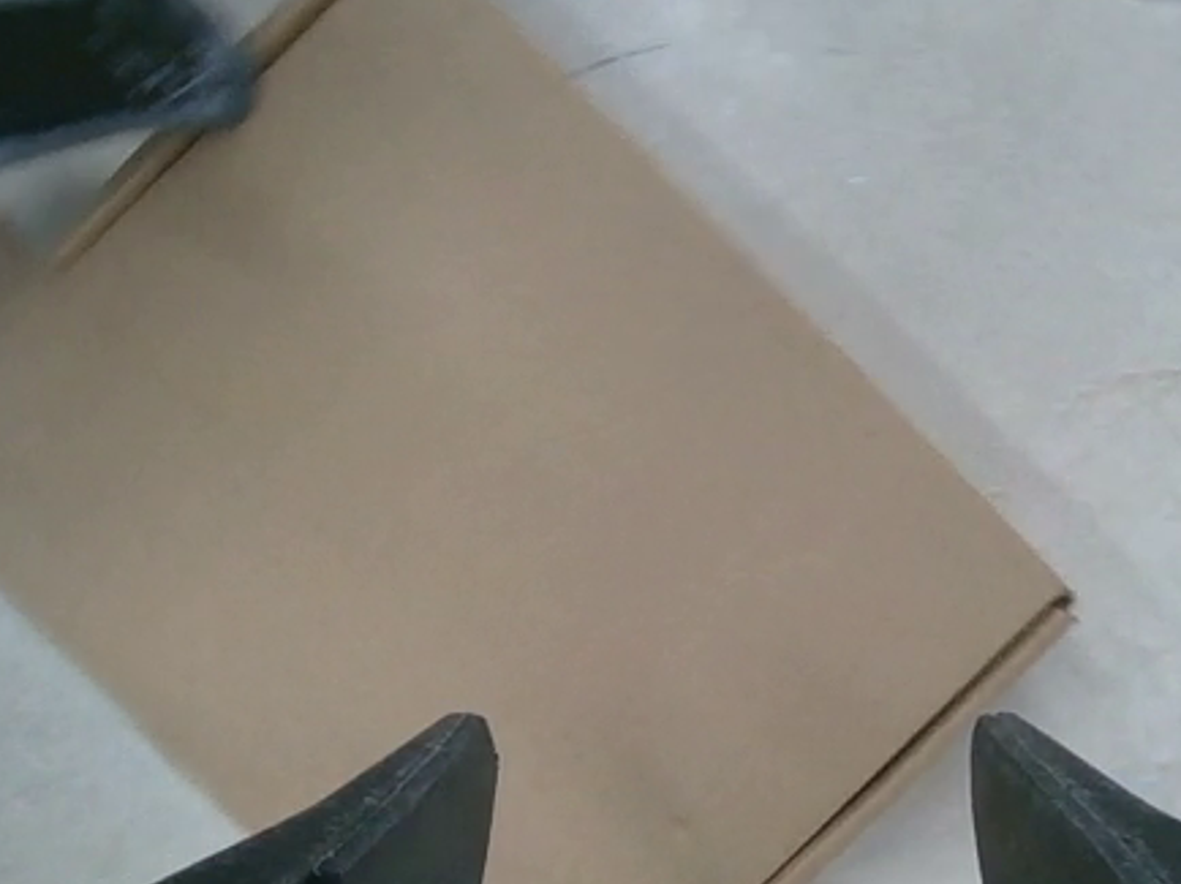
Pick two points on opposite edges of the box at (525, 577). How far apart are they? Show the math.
True span ≈ 18.5 cm
Edge pixels: (122, 170), (813, 868)
Span in the image = √((813 − 122)² + (868 − 170)²) = 982 px
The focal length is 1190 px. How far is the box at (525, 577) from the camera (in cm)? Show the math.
Distance from the camera = focal length × true span ÷ span in the image = 1190 × 18.5 ÷ 982 = 22.4 cm
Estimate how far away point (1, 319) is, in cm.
22.9
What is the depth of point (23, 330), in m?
0.229
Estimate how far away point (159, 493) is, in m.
0.231
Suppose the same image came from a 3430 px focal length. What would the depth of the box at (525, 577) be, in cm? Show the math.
Distance from the camera = focal length × true span ÷ span in the image = 3430 × 18.5 ÷ 982 = 64.6 cm
